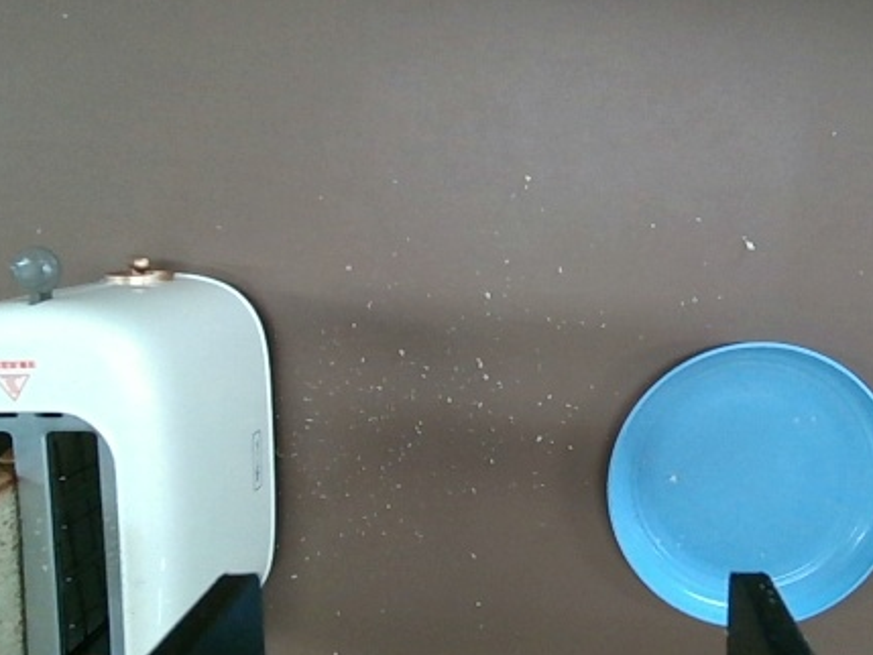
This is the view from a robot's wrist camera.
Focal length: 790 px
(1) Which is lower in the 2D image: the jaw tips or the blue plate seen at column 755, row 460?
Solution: the jaw tips
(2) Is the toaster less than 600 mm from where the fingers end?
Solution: yes
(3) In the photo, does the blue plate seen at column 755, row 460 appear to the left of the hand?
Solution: no
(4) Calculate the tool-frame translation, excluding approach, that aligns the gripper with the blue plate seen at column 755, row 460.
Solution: right by 152 mm / down by 87 mm
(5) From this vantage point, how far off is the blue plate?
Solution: 540 mm
